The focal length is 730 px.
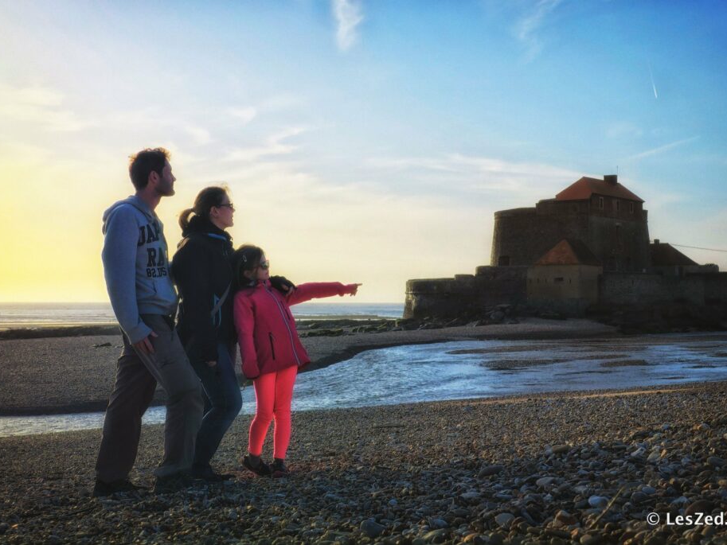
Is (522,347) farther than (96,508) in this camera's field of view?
Yes

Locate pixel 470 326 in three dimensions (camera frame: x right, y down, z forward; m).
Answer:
(4.95, 2.51, 33.81)

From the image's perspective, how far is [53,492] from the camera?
14.2ft

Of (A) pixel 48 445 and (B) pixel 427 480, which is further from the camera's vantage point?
(A) pixel 48 445

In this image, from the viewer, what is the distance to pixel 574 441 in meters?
5.06

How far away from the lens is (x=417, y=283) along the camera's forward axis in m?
43.3

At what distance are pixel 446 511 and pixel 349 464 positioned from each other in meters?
1.52

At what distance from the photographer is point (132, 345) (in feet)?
13.1

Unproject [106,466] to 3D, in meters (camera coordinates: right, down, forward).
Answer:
(-1.43, 1.08, 4.09)

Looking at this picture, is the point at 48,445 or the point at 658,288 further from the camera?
the point at 658,288

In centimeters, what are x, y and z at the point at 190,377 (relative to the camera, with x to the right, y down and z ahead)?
(-96, 58, 408)

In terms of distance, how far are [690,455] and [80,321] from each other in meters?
54.7

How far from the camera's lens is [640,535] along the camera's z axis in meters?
2.88

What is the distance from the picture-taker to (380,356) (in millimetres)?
18683

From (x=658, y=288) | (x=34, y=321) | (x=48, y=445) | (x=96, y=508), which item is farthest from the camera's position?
(x=34, y=321)

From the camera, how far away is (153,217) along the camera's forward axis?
13.8 ft

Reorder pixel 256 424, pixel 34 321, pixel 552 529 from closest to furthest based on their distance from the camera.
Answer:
pixel 552 529 < pixel 256 424 < pixel 34 321

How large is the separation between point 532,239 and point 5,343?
30210 mm

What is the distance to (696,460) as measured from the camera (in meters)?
3.95

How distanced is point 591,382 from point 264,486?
8.79 meters

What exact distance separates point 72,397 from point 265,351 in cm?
727

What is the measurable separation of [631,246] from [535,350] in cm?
2727

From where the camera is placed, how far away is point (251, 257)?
4581 millimetres
